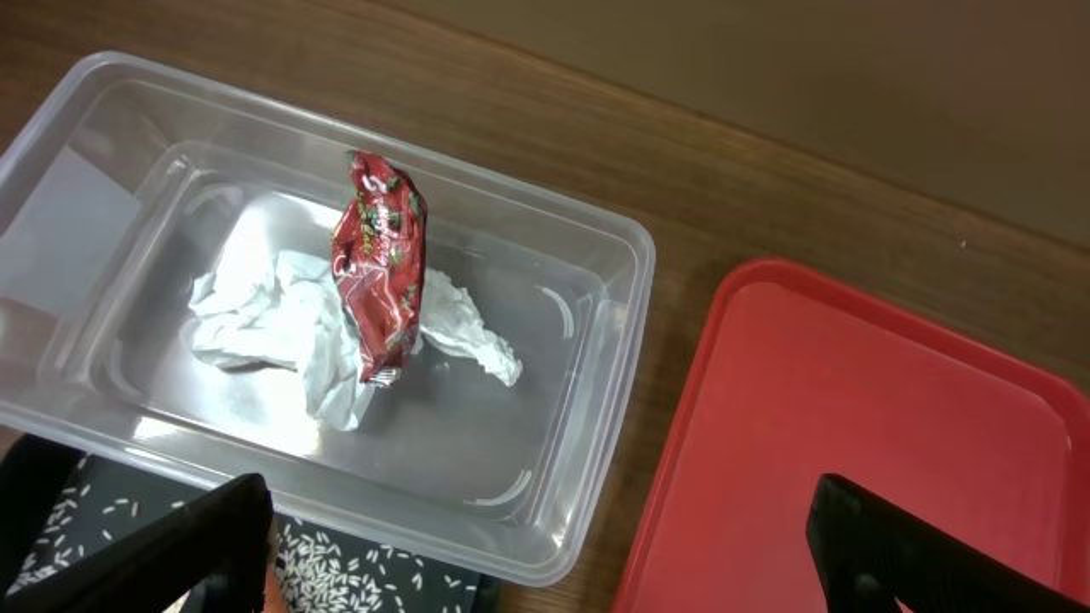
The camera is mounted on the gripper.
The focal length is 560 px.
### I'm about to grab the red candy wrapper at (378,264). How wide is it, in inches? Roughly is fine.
About 2 in.

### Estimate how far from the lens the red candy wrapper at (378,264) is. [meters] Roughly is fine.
About 0.31 m.

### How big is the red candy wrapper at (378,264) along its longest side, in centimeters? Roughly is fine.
About 12 cm.

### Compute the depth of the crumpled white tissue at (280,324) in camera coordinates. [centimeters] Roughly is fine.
About 33 cm.

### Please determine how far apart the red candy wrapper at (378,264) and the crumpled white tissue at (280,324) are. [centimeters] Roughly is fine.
About 8 cm.

